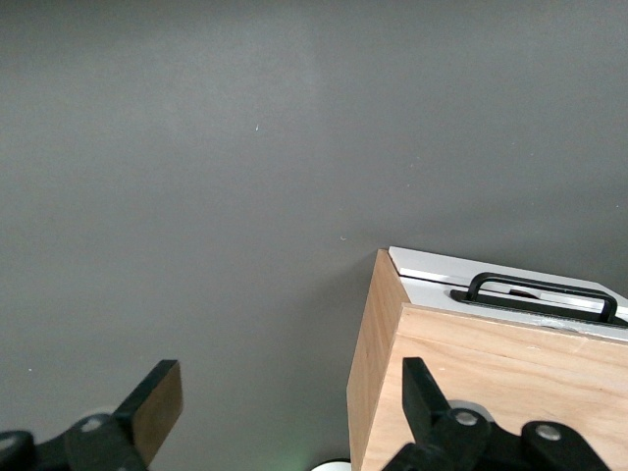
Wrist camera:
How far does the handle located at (609, 309) lie from the point of view of this shot?
[A] 63.6 in
[B] 16.6 in
[C] 32.5 in
Answer: [B]
Is the handle located at (609, 309) left or right of the gripper, and by how much?
[A] right by 13.3 in
[B] left by 13.3 in
Answer: [A]
